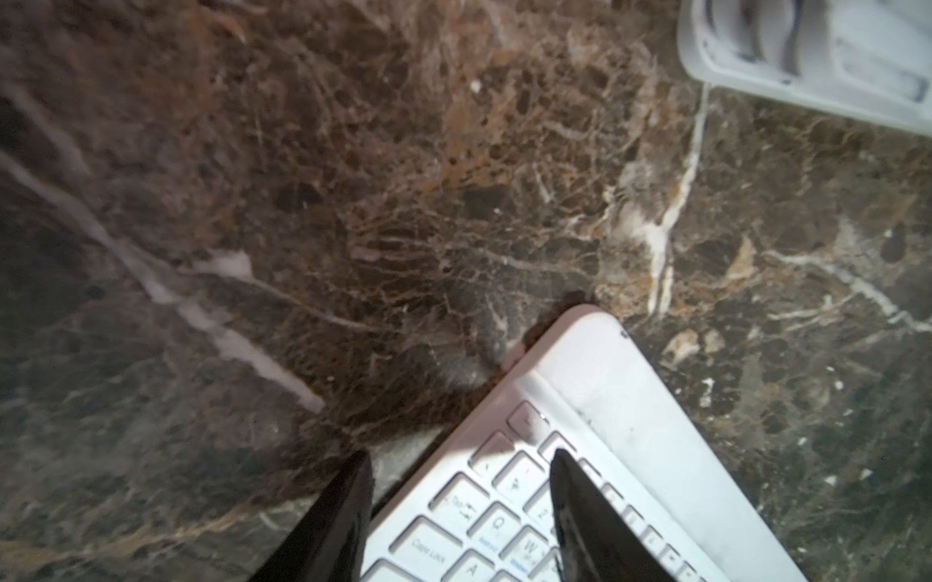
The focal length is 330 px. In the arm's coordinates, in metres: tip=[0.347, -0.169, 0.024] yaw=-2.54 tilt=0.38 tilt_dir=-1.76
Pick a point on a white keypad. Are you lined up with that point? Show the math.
White keypad: at (529, 548)
Where the gripper would land: (453, 451)
Error right in the picture ≈ 0.028 m
Error up in the picture ≈ -0.042 m
Picture right, in the arm's axes = (cos(yaw), sin(yaw)) = (cos(-2.54), sin(-2.54)) = (-0.824, -0.566)
Picture up, in the arm's axes = (-sin(yaw), cos(yaw)) = (0.566, -0.824)
Move = error right × picture right + error up × picture up = 0.028 × (-0.824, -0.566) + (-0.042) × (0.566, -0.824) = (-0.047, 0.019) m
Target = tip + move = (0.347, -0.169) + (-0.047, 0.019) = (0.300, -0.150) m
Distance to move = √((-0.047)² + 0.019²) = 0.051 m
Lined up (within 0.02 m)? 0.051 ≥ 0.02, so no
